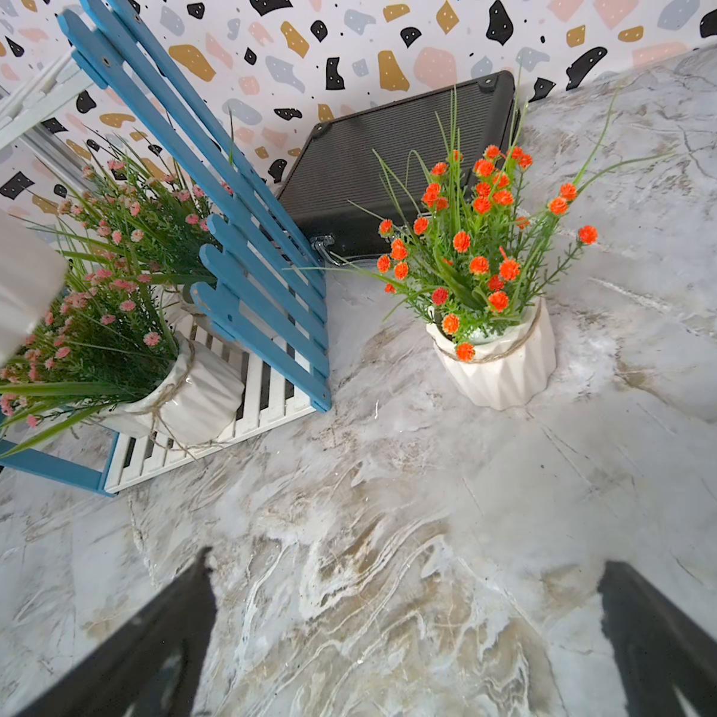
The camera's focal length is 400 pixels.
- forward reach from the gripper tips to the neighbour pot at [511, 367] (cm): 18.7
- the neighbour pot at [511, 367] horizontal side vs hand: right
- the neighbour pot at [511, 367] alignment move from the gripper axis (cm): 6.9 right, 4.5 down
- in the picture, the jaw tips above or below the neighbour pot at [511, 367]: below
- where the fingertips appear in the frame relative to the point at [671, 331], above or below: below
